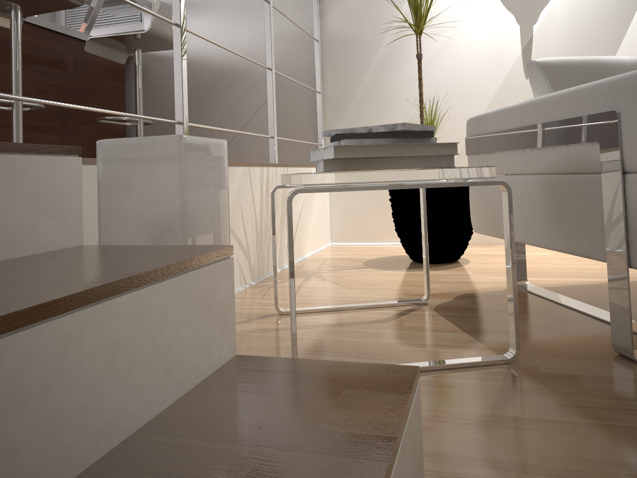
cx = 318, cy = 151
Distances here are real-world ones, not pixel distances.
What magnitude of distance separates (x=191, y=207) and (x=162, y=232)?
68 mm

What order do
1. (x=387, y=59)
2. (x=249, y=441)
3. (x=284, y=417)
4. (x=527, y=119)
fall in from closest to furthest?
1. (x=249, y=441)
2. (x=284, y=417)
3. (x=527, y=119)
4. (x=387, y=59)

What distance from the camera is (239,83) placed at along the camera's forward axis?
10.8 feet

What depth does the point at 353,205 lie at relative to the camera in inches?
120

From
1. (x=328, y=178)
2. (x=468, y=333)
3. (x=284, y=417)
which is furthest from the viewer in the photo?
(x=468, y=333)

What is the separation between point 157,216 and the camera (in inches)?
39.5

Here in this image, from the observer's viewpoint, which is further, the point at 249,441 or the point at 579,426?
the point at 579,426

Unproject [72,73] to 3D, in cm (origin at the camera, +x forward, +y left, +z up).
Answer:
(298, 135, 43)

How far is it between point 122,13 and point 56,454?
11.3 feet

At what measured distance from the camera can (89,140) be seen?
309 cm

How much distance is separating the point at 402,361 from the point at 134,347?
736 mm

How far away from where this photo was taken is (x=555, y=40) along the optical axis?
2784 millimetres

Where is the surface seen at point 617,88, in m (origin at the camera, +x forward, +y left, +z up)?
(1.10, -0.60, 0.13)

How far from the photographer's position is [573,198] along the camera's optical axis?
126 centimetres

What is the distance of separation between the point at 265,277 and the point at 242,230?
27 cm

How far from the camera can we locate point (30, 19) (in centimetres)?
269

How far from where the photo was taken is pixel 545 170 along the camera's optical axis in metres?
1.37

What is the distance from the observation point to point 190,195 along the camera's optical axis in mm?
1008

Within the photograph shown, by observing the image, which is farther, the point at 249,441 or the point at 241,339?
the point at 241,339

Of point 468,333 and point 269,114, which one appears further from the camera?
point 269,114

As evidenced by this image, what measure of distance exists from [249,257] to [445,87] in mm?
1507

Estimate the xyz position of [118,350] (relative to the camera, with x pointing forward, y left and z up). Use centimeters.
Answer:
(51, 19, -19)

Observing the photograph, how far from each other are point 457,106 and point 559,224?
1661mm
